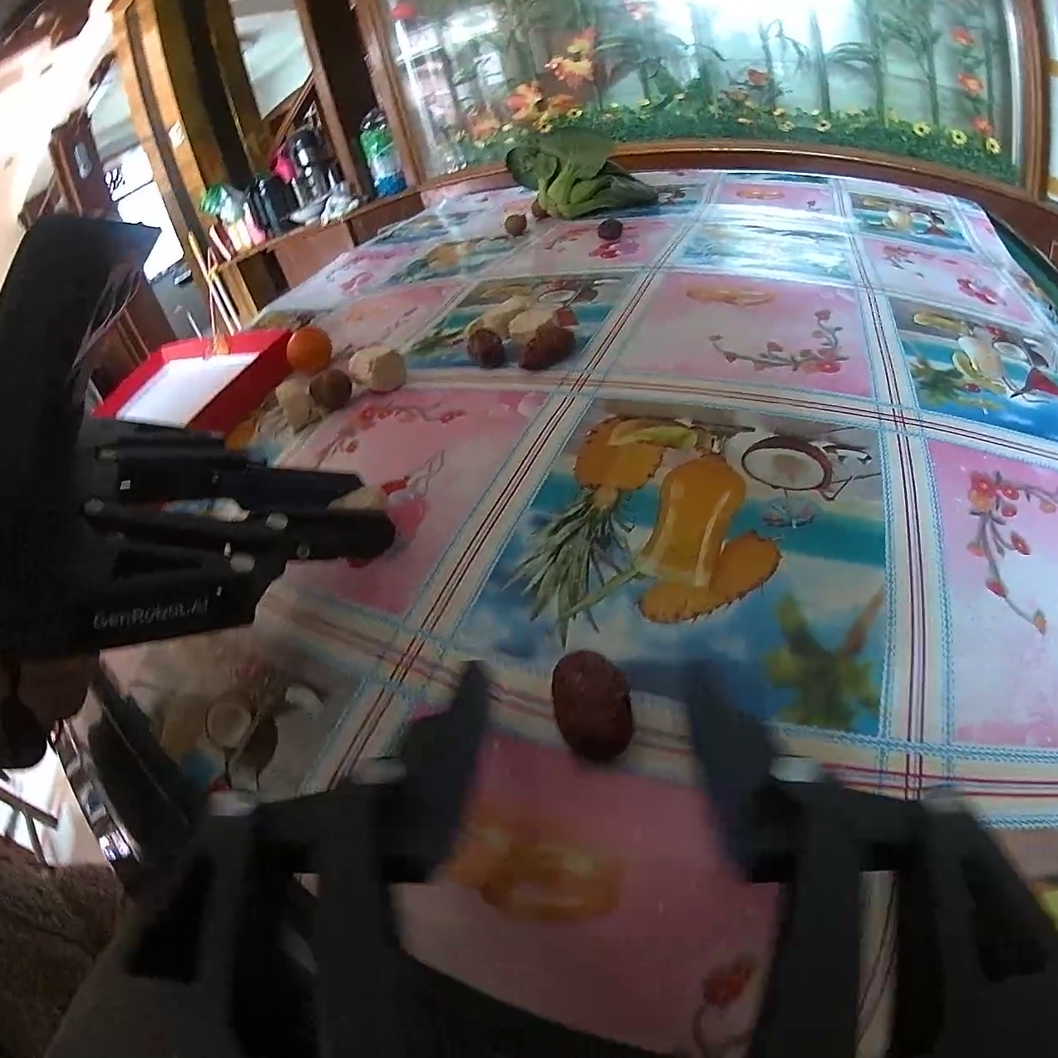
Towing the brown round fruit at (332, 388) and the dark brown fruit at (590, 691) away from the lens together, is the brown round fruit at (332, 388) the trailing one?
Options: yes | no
no
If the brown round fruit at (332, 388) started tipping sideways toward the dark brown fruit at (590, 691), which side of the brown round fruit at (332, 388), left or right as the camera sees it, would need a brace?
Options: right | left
right
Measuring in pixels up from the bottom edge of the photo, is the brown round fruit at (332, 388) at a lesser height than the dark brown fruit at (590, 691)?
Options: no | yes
no
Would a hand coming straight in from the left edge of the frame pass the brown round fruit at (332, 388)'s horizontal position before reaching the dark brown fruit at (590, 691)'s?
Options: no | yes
yes
